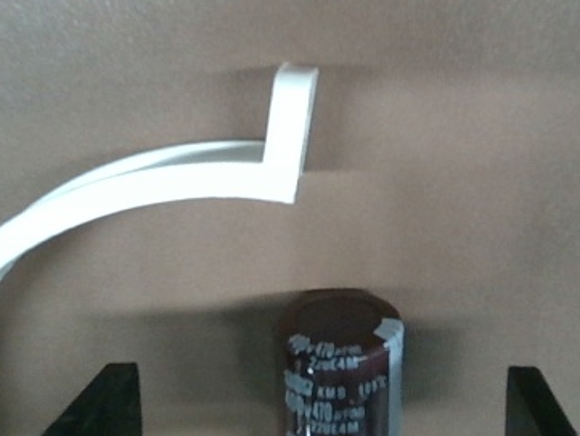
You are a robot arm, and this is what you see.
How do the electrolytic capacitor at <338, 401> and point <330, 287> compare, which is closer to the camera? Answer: the electrolytic capacitor at <338, 401>
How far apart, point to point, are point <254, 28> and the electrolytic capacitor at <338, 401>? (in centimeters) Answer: 8.2 centimeters
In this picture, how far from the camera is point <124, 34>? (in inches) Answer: 5.4 inches
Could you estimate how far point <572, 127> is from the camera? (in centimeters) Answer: 13.8 centimeters
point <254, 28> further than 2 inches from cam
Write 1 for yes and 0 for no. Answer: 1
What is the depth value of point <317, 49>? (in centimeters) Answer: 13.6 centimeters
